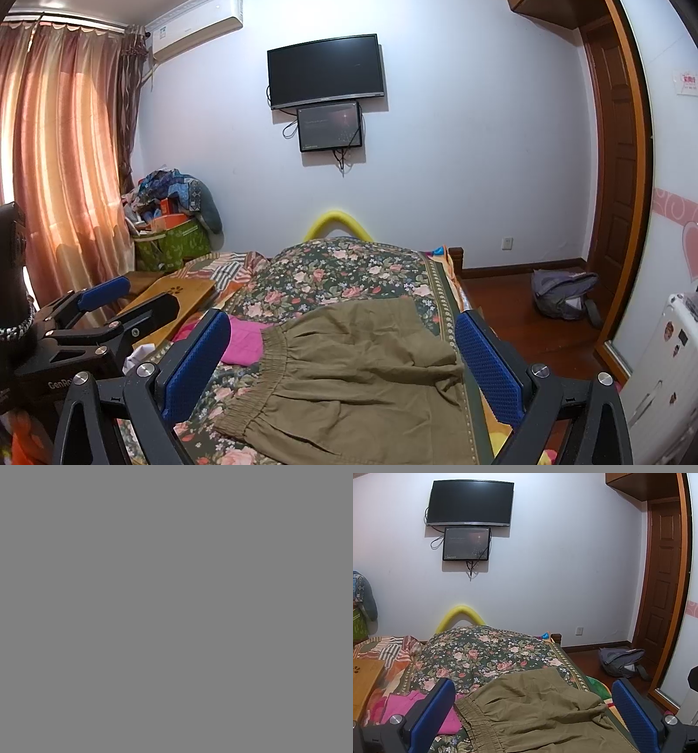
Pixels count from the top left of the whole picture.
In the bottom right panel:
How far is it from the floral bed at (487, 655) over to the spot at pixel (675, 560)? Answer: 2.15 m
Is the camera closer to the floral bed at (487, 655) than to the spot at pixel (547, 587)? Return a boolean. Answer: True
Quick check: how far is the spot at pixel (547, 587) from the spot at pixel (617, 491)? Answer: 1.54 m
